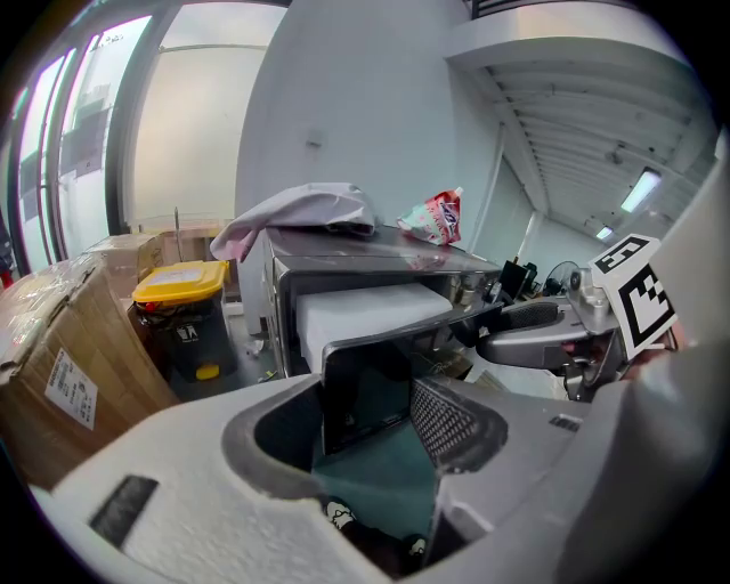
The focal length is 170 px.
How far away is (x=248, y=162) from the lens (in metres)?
0.615

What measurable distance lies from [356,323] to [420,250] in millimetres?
248

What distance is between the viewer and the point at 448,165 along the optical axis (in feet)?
3.941

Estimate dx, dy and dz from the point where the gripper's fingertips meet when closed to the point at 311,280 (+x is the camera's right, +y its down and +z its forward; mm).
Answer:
(-53, -62, 34)

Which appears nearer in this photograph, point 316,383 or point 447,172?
point 316,383

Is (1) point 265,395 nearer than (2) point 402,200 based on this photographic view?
Yes

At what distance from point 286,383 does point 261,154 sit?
100.3 cm

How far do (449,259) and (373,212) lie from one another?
19.1 centimetres

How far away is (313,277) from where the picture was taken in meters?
0.142

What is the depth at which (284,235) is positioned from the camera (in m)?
0.229

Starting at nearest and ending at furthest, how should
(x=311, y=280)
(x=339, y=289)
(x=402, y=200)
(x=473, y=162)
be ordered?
(x=311, y=280) < (x=339, y=289) < (x=402, y=200) < (x=473, y=162)

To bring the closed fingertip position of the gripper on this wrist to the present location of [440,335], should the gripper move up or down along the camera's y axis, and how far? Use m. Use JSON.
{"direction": "up", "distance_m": 0.021}

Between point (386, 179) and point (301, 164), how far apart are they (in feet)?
1.802

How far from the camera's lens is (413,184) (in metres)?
1.135

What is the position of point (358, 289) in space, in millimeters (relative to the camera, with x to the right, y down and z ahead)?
(-6, -1, 183)

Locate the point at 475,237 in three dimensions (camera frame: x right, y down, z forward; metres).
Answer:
(1.376, -0.646, 1.862)

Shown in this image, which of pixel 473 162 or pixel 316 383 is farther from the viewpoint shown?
pixel 473 162

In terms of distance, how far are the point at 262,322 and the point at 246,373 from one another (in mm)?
355

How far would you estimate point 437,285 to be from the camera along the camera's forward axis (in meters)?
0.231

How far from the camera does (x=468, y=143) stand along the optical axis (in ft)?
3.831

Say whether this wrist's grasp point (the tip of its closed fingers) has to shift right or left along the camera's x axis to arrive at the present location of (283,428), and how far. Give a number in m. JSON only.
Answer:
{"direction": "left", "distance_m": 0.047}

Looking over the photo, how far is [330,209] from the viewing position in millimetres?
273

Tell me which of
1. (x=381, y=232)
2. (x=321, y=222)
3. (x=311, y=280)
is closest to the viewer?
(x=311, y=280)

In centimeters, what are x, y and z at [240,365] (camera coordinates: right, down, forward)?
(-71.1, 43.6, 81.5)

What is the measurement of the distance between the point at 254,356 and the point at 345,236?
998 millimetres

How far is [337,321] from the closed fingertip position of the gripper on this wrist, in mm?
50

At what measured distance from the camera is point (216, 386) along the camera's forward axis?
0.649 metres
